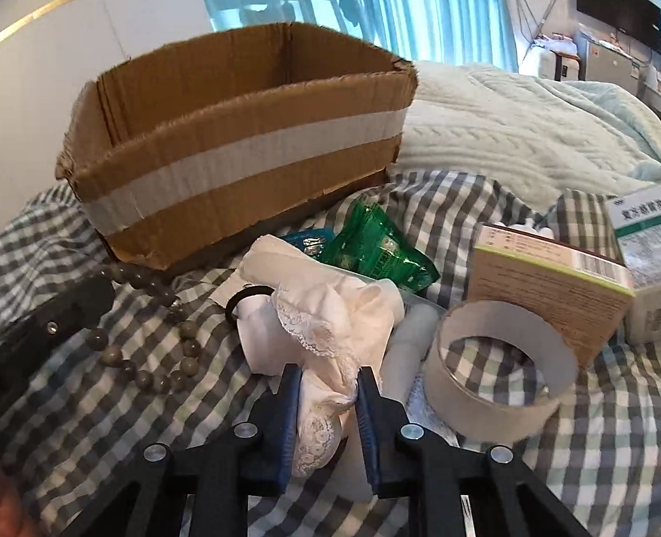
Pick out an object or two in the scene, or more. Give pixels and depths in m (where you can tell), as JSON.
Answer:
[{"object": "checked bedsheet", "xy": [571, 456]}, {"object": "tape roll", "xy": [497, 373], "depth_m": 0.152}, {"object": "cardboard box", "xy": [241, 131], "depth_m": 0.161}]

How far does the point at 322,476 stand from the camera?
125 millimetres

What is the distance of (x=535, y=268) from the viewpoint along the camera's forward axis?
0.132 metres

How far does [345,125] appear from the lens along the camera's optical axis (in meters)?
0.208

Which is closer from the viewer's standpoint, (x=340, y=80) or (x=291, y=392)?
(x=291, y=392)

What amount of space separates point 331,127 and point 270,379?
0.577 ft

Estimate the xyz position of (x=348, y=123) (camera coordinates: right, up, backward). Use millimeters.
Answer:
(13, 110, -209)

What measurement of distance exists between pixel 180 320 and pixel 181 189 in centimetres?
8.5

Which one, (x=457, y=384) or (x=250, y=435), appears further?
(x=457, y=384)

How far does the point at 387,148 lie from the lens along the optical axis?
26.5 cm

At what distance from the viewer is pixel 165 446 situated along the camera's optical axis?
2.35 inches

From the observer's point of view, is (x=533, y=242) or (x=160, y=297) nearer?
(x=533, y=242)

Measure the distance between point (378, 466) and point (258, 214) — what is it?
7.78 inches

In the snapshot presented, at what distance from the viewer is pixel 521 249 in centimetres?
14.0

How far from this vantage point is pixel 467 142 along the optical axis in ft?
0.892

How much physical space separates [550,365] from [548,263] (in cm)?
5.8

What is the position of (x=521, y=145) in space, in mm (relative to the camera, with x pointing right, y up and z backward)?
(198, 134, -249)

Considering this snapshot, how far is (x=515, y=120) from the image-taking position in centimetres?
35.1
